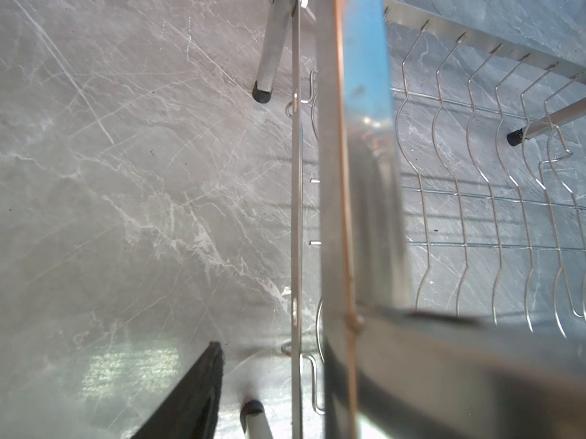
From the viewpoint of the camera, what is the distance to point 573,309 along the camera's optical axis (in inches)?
10.43

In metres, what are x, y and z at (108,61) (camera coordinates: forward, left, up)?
(0.182, 0.136, 0.110)

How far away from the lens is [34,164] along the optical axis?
0.16m

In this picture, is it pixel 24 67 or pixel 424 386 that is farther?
pixel 24 67

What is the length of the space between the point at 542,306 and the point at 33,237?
437 millimetres

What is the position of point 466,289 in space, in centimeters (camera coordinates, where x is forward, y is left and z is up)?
(23.2, -16.6, -6.2)

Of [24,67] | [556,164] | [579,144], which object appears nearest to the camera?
[24,67]

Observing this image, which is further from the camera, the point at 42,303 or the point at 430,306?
the point at 430,306

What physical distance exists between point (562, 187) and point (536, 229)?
0.281 feet

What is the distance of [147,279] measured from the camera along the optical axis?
6.40 inches

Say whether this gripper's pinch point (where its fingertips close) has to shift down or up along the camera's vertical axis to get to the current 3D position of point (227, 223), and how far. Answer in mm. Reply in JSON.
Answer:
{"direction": "up", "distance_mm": 46}

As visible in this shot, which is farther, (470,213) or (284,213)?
(470,213)

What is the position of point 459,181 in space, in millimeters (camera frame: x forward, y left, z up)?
(257, -176, 38)

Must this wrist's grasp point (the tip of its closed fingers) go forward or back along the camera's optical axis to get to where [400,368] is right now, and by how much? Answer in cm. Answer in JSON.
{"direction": "back", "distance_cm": 2.2}

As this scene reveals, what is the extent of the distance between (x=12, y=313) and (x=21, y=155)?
90mm

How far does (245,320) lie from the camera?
17.4 centimetres

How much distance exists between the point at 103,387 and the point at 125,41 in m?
0.23

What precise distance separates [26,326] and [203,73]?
0.19 meters

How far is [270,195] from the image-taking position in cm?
19.7

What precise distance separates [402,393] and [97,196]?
0.638ft

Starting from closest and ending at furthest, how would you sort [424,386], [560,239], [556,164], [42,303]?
1. [424,386]
2. [42,303]
3. [560,239]
4. [556,164]

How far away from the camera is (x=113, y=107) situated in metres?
0.18

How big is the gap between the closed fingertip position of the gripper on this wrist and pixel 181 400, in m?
0.04

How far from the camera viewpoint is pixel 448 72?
28.7cm

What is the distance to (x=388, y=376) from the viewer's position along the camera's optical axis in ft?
0.26

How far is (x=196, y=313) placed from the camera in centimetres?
16.6

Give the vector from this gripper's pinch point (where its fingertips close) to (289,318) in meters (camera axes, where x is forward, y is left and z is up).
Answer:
(0.086, 0.004, -0.019)
